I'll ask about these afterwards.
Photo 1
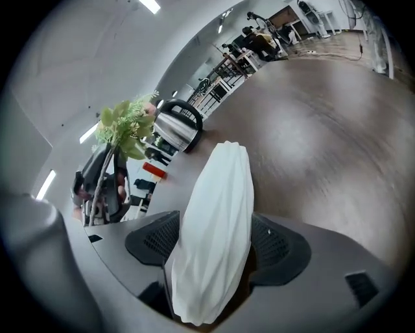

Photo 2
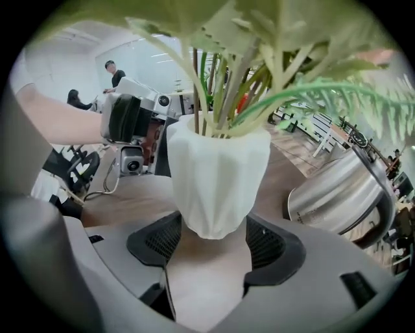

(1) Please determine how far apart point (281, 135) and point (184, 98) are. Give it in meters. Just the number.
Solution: 2.550
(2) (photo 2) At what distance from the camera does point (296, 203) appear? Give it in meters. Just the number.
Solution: 0.164
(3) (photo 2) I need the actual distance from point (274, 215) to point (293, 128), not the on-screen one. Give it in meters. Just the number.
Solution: 2.922
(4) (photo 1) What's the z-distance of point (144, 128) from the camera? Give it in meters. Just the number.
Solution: 0.187
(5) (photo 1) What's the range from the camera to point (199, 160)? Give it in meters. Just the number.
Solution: 0.296
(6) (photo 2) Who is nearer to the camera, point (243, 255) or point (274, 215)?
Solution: point (243, 255)
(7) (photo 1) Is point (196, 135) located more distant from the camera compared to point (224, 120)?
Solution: Yep
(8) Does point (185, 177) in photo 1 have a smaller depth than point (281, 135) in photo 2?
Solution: Yep
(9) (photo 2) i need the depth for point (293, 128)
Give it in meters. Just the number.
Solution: 2.037
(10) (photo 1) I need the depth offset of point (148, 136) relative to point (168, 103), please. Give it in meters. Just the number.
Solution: -0.105
